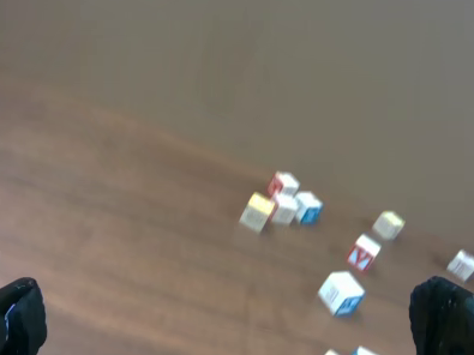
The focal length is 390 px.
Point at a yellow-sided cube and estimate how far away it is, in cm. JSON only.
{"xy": [259, 209], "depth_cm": 47.9}
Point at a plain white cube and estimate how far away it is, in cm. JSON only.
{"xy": [342, 292], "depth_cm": 40.4}
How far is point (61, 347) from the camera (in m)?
0.267
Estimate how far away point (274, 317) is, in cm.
37.4
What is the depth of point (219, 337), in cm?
32.8
